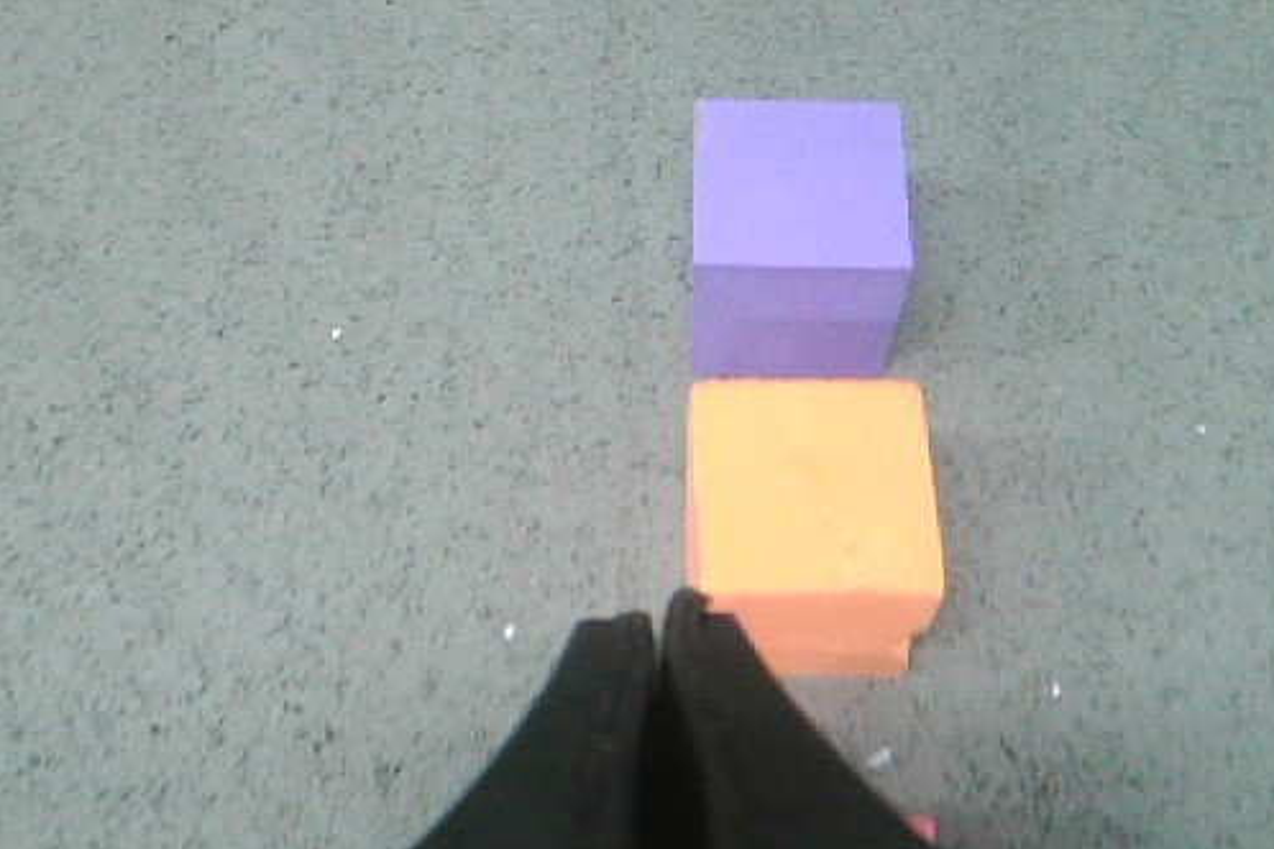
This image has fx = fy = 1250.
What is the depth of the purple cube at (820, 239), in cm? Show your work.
Physical span ≈ 5.9 cm
Edges: (694, 239), (909, 239)
Span in the image = 909 − 694 = 215 px
Depth = focal length × physical span ÷ span in the image = 1250 × 5.9 ÷ 215 = 34.3 cm
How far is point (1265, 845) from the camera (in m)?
0.325
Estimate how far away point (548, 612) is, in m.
0.358
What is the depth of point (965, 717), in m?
0.342
